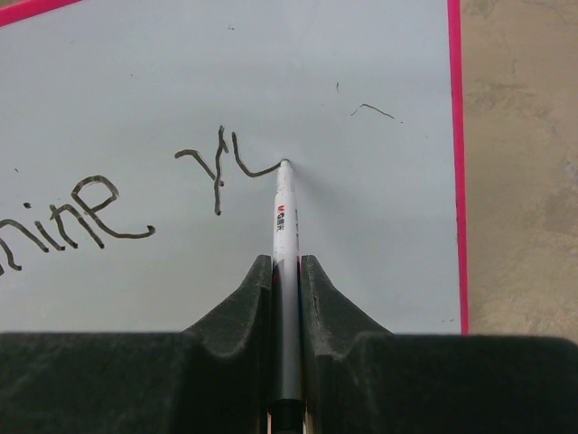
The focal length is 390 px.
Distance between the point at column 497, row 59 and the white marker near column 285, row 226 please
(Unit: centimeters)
38.0
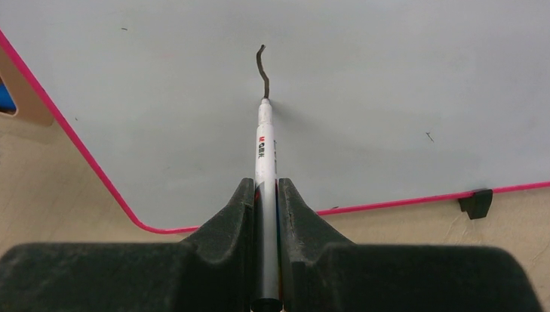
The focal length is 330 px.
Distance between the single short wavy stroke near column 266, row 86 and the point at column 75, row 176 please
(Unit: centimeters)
25.7
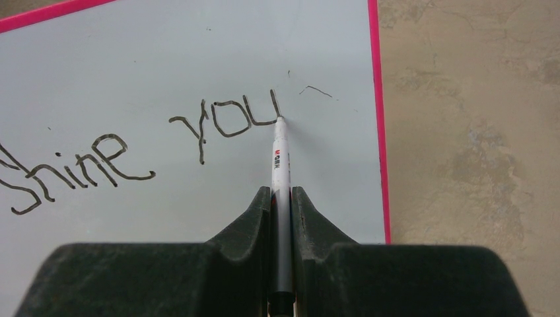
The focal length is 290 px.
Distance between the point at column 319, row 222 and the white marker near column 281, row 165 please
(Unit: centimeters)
5.8
